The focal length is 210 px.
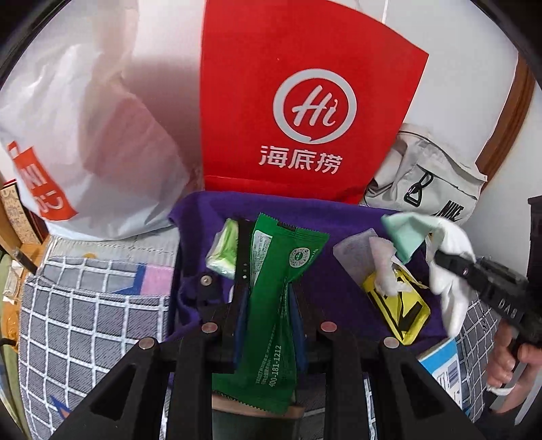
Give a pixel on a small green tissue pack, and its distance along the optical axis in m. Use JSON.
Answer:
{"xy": [222, 252], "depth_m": 0.201}

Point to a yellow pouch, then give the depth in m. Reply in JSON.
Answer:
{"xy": [400, 308], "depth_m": 0.208}

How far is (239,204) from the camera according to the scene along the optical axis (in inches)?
9.77

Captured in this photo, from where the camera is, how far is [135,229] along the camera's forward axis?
20.5 centimetres

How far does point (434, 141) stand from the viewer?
211 millimetres

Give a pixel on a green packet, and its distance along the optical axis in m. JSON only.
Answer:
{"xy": [278, 288], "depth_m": 0.113}

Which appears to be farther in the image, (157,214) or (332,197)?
(332,197)

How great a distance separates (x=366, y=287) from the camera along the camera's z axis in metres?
0.22

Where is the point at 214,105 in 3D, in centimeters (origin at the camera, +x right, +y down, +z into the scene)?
(-5.1, -12.5, 16.7)

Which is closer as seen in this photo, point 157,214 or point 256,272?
point 256,272

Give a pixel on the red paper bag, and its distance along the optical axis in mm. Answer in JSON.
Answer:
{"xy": [305, 112], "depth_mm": 177}

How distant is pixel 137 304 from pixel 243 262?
128 millimetres

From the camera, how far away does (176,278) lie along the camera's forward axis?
0.597 ft

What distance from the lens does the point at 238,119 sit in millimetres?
182

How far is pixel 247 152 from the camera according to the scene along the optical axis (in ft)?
0.71

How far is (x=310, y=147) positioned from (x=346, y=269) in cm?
15.4

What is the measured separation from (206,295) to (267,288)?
0.11 m

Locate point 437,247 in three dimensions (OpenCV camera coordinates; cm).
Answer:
(16.6, 1.2, 15.3)

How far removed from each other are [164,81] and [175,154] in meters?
0.13

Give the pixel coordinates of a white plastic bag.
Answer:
(88, 135)

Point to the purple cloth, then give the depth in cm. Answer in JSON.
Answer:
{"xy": [325, 271], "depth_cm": 24.4}

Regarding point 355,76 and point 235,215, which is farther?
point 235,215

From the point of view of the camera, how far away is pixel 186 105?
0.786 ft
